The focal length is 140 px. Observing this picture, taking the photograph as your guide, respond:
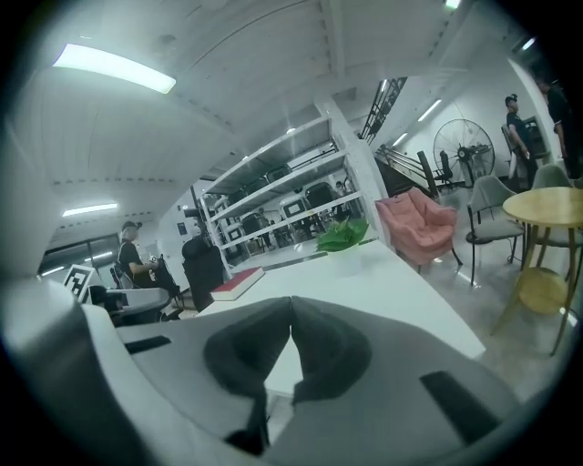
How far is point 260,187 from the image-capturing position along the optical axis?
5.149ft

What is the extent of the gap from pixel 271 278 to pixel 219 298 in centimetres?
26.9

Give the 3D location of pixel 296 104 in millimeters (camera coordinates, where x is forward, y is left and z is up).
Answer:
(1750, -100, 2047)

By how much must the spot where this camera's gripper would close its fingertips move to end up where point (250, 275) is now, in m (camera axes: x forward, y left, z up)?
(0.552, 0.191, -0.172)

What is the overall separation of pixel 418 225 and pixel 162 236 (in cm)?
597.3

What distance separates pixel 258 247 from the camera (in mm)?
6548

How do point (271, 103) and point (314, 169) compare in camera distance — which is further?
point (271, 103)

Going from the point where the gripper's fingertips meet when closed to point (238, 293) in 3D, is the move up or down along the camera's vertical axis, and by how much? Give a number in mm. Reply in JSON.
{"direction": "down", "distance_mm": 224}

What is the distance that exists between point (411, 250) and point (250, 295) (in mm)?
1398

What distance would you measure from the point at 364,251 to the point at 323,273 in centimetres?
20.6

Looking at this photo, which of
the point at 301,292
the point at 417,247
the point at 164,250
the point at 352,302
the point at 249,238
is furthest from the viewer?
the point at 164,250

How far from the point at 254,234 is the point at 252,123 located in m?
1.885

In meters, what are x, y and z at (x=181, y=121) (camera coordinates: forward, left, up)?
(1.287, 1.502, 1.513)

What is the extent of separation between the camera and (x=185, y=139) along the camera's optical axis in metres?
1.630

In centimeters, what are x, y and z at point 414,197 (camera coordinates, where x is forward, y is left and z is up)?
(126.4, -145.0, 39.5)

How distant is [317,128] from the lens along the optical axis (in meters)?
1.290

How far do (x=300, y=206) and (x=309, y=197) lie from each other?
136 millimetres

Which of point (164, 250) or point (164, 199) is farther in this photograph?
point (164, 250)

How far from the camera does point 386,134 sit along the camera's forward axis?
366.3 cm

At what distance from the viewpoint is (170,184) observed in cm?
244.9

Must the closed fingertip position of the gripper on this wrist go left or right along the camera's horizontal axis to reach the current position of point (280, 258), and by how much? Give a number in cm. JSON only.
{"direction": "left", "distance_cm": 11.8}

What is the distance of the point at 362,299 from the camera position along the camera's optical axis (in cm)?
27.5

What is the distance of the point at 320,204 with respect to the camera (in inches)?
55.37

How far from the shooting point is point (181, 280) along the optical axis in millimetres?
3625

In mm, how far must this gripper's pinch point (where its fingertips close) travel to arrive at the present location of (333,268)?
448

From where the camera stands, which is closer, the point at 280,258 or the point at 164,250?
the point at 280,258

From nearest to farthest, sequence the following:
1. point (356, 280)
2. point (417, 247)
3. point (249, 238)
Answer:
point (356, 280), point (417, 247), point (249, 238)
